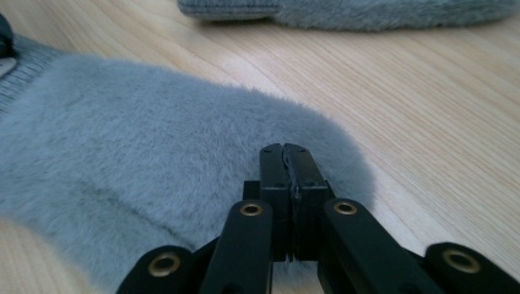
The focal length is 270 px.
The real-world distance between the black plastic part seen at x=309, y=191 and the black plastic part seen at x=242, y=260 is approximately 3.7 centimetres.
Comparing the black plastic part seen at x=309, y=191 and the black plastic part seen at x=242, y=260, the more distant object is the black plastic part seen at x=309, y=191.
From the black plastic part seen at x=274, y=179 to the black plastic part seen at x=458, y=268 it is 5.8 centimetres.
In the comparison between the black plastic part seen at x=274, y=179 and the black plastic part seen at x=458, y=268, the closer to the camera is the black plastic part seen at x=458, y=268.
